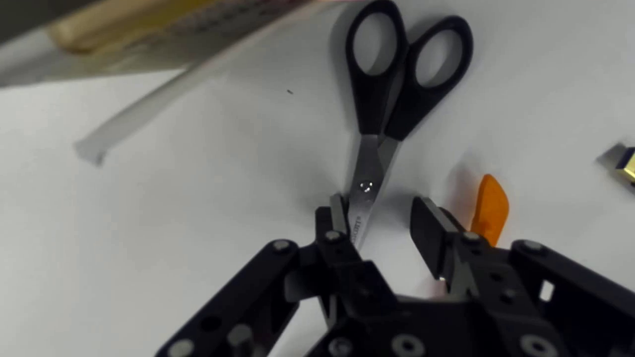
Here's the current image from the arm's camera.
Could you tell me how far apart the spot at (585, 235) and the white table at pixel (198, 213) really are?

about 19.3cm

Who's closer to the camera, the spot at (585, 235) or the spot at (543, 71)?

the spot at (543, 71)

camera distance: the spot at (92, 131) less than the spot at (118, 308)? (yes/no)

yes

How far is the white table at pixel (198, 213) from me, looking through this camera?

about 16.9cm

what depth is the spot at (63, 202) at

about 16.9cm

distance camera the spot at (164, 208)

about 16.9cm

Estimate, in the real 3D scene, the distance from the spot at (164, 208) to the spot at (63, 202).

about 5.0cm

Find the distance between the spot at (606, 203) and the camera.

about 16.3cm

